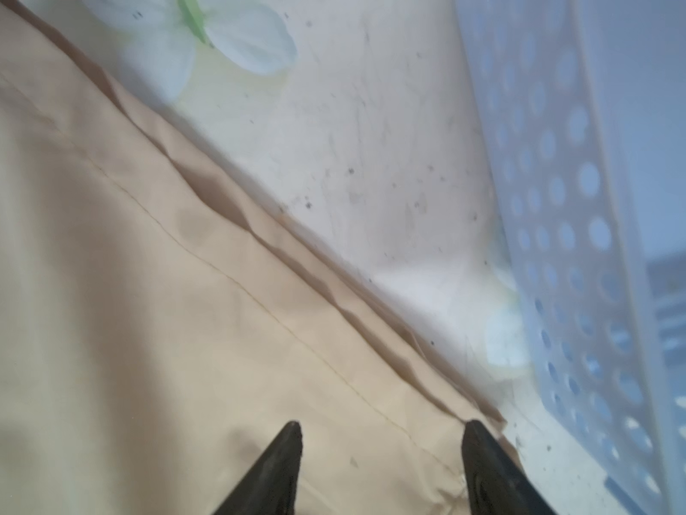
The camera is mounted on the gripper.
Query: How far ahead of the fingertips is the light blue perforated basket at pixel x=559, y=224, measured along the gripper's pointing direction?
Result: 1.4 inches more.
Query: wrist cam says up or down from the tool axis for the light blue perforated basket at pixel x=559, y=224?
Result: Shift up, then it points at the light blue perforated basket at pixel x=559, y=224.
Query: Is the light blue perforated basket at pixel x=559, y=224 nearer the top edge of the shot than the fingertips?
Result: Yes.
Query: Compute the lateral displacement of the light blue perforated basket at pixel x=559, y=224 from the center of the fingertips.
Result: Something like 2.5 inches right.
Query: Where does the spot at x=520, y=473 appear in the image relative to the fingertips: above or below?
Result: In the image, the spot at x=520, y=473 is below the fingertips.
